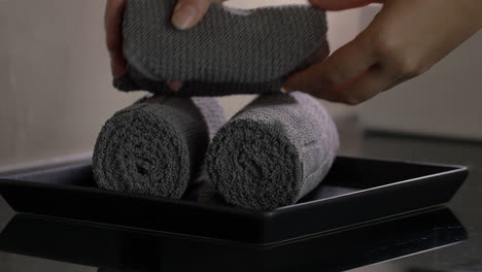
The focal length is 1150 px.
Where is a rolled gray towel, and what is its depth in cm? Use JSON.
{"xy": [273, 151], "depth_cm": 80.7}
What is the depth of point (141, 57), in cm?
85.6
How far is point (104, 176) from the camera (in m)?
0.851
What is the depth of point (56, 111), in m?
1.125
